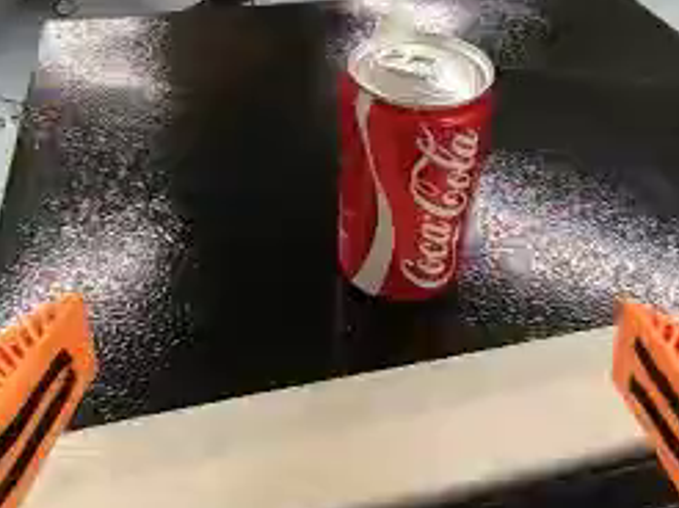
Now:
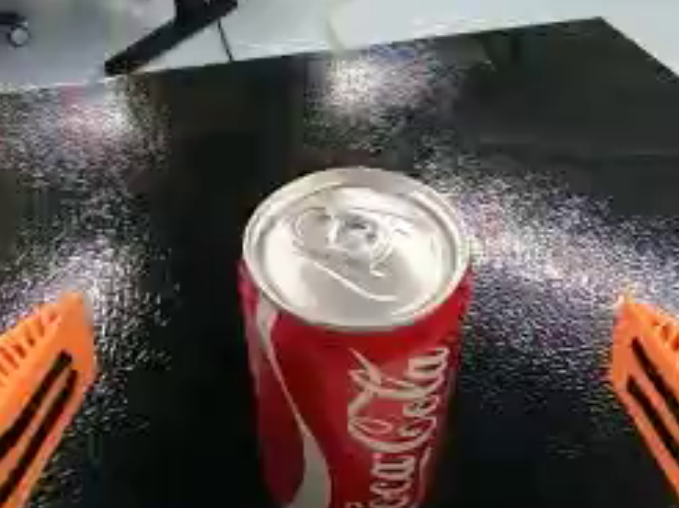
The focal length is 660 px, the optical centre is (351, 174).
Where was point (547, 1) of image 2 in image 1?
out of view
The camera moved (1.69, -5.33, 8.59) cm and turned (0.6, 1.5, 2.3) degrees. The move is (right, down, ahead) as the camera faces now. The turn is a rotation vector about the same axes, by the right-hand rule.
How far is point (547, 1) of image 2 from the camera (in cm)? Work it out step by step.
Same point in image 1: out of view, so can't triangulate
Depth by eye ≈ 249.2 cm
